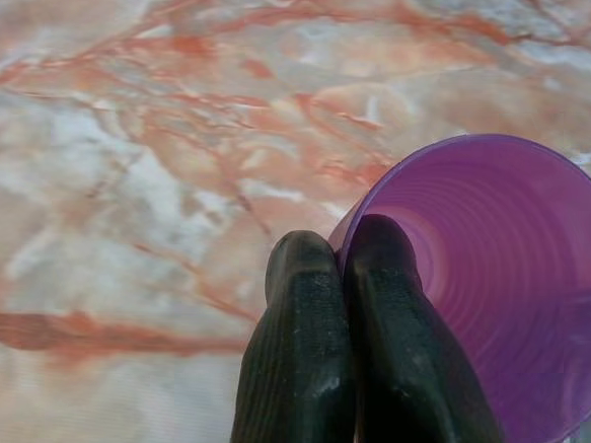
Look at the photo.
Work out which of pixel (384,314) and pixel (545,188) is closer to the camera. The nearer one is pixel (384,314).
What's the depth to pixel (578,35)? I'd estimate 46.4 centimetres.
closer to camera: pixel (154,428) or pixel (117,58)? The closer one is pixel (154,428).
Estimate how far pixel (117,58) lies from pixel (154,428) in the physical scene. Best guess: 24.7 centimetres.
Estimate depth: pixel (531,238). The depth is 12.5 centimetres.
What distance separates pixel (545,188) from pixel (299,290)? About 8.4 centimetres apart.
